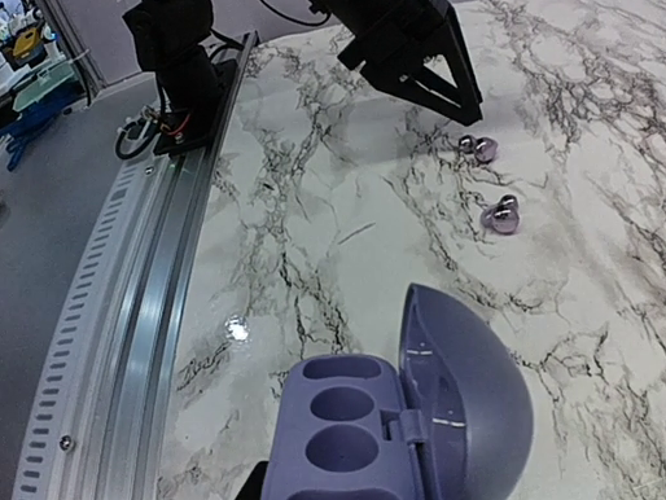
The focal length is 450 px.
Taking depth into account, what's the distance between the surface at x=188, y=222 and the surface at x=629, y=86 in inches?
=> 16.6 inches
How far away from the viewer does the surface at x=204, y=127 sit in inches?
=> 17.4 inches
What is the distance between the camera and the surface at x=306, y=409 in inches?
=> 3.4 inches
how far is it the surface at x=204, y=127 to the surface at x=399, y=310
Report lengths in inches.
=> 12.0 inches
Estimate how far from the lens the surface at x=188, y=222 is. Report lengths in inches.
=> 14.0 inches
